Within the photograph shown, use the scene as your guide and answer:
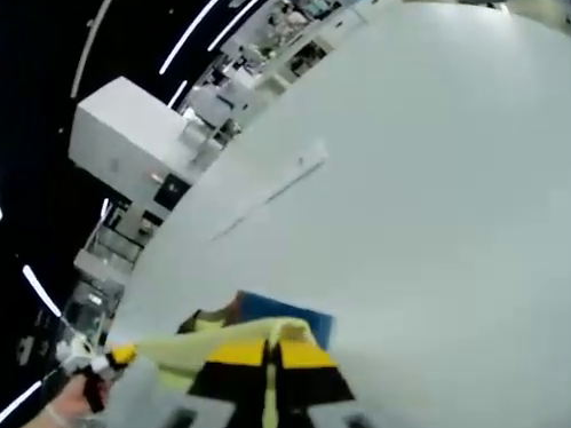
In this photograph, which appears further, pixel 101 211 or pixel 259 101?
pixel 101 211

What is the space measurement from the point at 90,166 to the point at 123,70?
1719 mm

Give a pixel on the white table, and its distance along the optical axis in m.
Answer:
[439, 184], 0.166 m

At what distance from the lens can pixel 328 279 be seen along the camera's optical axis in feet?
0.666

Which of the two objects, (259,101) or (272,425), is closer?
(272,425)

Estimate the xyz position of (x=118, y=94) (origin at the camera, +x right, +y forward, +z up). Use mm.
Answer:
(-2224, 2402, 1690)

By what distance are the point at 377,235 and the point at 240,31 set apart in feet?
23.664

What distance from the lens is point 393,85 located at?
0.976ft

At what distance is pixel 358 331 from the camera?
5.98 inches

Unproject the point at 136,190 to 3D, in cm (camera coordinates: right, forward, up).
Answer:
(-202.1, 283.6, 34.9)

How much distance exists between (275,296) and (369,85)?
0.363 meters

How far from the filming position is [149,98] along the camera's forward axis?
2.777m

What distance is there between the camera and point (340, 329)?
0.539ft

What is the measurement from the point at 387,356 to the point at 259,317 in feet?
0.431

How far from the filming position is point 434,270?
135 mm

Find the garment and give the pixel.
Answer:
(199, 342)

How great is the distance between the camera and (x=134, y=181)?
2726mm

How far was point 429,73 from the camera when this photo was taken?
0.799ft

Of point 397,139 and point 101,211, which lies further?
point 101,211
